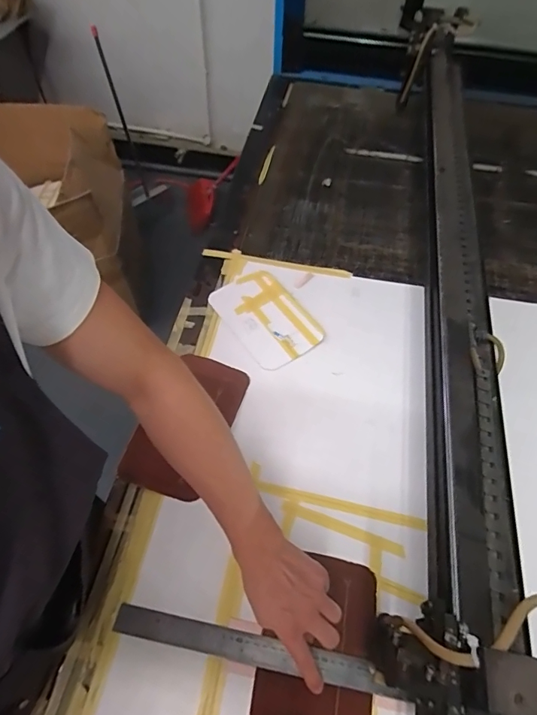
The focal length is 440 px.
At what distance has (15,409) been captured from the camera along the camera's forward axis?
304 mm

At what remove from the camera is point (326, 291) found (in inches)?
31.18

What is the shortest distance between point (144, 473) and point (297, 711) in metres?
0.325

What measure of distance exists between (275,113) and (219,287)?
551 millimetres

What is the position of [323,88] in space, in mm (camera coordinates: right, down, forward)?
(140, -693, 1141)

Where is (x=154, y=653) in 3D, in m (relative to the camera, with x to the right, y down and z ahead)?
(-0.129, 0.336, 0.501)

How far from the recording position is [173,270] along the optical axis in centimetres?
171.1

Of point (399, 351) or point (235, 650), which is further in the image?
point (399, 351)

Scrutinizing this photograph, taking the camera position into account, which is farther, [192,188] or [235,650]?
[192,188]

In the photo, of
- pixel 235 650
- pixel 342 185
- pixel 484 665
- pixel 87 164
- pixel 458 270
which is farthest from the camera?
pixel 87 164

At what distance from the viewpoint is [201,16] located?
5.064 ft

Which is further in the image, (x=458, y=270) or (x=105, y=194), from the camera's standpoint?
(x=105, y=194)

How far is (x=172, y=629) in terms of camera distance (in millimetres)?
514

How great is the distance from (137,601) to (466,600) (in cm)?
36.5

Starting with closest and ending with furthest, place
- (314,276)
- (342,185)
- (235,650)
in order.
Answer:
(235,650) → (314,276) → (342,185)

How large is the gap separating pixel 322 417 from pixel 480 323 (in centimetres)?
26.9

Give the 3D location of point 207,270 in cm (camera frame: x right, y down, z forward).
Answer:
(-11.1, -16.0, 81.0)

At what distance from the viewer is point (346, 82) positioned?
1151mm

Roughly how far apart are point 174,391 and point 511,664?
1.127ft

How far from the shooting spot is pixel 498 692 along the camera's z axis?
321 millimetres

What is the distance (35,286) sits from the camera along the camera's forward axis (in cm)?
30.7

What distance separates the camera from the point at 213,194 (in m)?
1.845

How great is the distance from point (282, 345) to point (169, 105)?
1.538 meters
